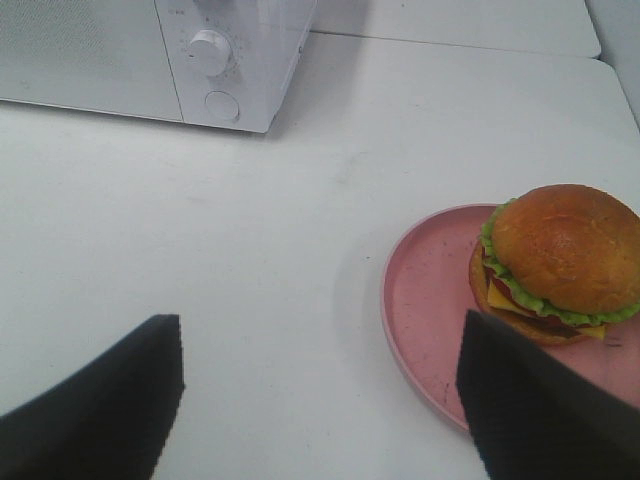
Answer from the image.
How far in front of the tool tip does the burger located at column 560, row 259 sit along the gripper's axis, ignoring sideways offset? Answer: 19.2 centimeters forward.
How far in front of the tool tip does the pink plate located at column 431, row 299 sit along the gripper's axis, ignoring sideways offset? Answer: 25.7 centimeters forward.
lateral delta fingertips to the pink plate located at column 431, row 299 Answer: Close to 9.7 centimeters to the right.
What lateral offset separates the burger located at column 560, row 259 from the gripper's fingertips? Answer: Estimate: 16.0 centimeters to the right.
